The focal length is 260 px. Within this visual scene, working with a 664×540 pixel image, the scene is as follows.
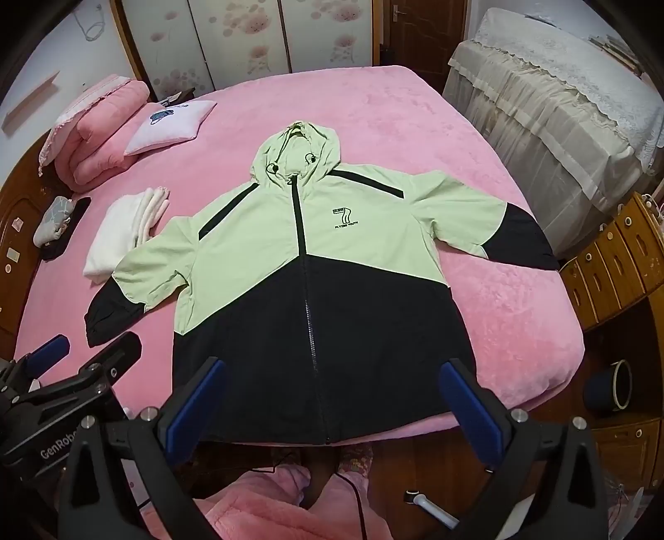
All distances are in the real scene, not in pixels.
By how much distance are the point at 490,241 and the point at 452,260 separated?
0.363ft

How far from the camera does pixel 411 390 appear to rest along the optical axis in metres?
0.349

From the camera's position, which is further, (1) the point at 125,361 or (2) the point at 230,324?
(2) the point at 230,324

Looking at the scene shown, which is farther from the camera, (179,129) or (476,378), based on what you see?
(179,129)

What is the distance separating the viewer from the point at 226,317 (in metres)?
0.421

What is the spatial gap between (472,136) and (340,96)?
1.781ft

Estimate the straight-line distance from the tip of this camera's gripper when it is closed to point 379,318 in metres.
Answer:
0.281

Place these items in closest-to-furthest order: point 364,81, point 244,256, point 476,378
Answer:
point 476,378
point 244,256
point 364,81

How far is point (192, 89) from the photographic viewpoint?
4.344 feet

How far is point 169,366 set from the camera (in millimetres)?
388

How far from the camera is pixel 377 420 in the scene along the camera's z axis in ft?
1.107

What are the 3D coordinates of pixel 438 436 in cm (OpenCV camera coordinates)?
(37.1, 52.9, 71.9)

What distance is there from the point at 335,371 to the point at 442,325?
189 millimetres

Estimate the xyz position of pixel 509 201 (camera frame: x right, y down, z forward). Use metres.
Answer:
(0.442, -0.208, 0.494)

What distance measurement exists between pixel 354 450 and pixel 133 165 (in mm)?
1427

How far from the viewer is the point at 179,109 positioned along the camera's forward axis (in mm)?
773

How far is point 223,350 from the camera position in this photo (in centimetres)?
39.4

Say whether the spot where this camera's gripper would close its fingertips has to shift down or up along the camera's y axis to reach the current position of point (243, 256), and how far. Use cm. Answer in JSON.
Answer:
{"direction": "up", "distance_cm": 9.3}

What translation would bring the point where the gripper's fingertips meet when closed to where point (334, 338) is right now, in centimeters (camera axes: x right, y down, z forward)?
(0.3, 4.6, 26.2)

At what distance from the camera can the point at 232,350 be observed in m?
0.393

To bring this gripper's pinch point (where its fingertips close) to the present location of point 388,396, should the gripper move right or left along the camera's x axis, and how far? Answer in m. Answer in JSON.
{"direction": "right", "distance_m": 0.083}

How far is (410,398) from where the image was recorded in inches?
13.59

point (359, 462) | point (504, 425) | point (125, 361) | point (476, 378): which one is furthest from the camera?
point (359, 462)

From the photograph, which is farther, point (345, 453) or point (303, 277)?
point (345, 453)

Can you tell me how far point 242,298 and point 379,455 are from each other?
2.254 ft

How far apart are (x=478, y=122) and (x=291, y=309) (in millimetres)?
1482

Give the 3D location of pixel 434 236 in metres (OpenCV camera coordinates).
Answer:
(0.200, -0.096, 0.463)
